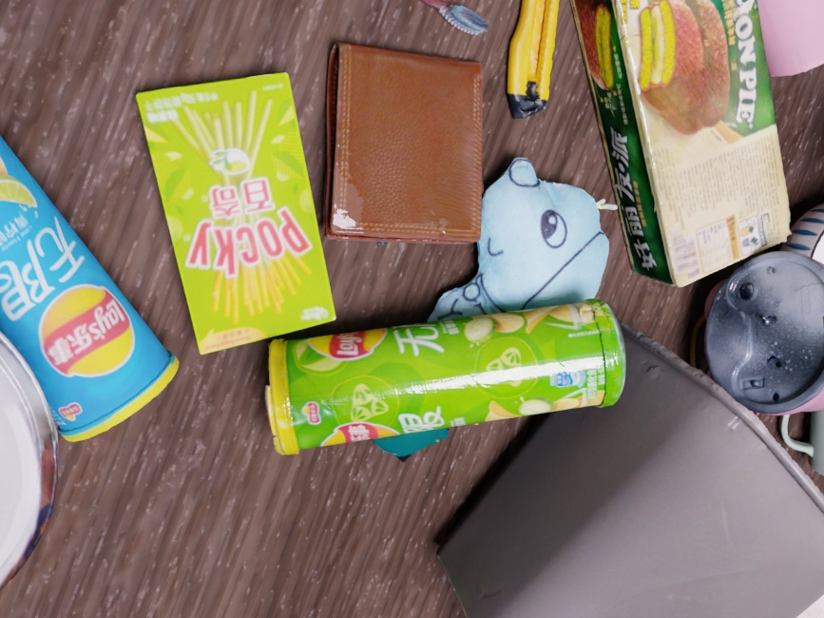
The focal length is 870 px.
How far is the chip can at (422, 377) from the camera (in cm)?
55.1
